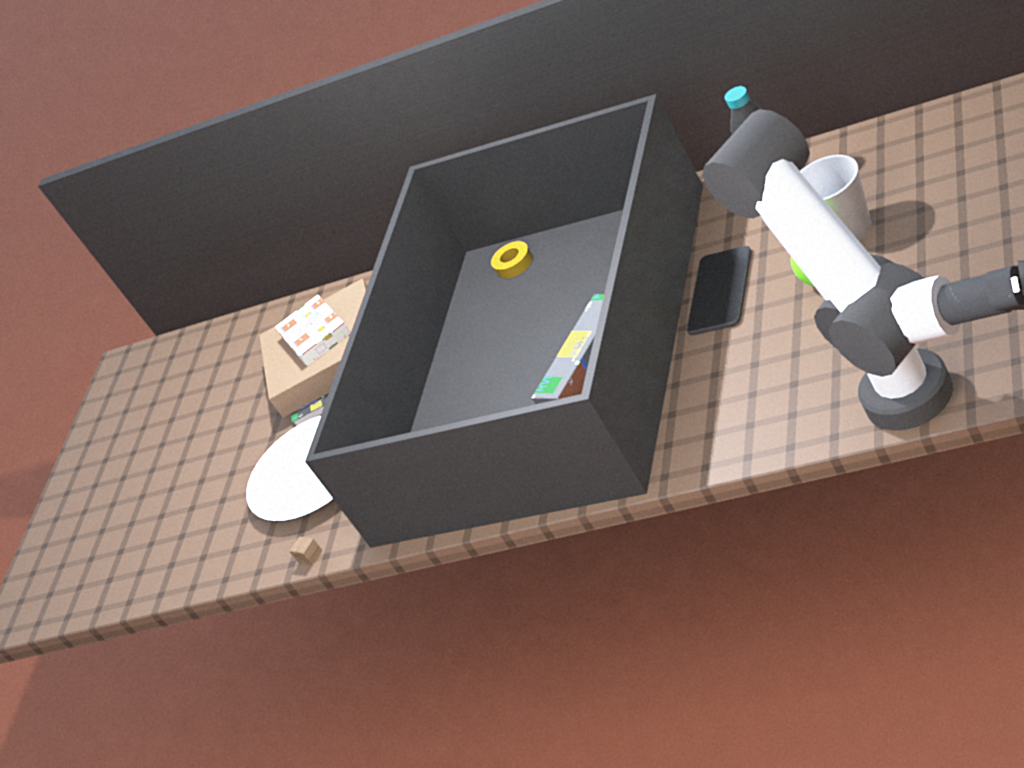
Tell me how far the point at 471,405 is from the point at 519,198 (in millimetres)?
365

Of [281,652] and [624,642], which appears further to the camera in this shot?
[281,652]

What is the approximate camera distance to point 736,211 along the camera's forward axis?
205.8 centimetres

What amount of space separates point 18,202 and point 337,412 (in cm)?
315.0

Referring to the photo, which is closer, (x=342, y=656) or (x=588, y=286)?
(x=588, y=286)

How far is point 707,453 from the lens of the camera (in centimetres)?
229.7

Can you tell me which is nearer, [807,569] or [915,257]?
[915,257]

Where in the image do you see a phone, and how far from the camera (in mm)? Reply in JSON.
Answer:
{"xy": [719, 290], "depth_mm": 2504}

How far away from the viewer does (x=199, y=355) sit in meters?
3.027

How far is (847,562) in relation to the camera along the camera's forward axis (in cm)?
290.0

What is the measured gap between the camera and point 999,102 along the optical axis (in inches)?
99.51

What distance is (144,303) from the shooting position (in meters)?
3.300

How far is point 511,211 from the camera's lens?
2798 millimetres

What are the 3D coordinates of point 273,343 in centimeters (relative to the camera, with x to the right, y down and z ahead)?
(-35.9, -6.1, 284.0)

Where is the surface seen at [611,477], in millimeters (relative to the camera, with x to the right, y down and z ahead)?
(121, 113, 2287)

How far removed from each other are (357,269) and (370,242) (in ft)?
0.220

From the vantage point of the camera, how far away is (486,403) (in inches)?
101.31

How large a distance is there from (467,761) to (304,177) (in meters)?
0.970
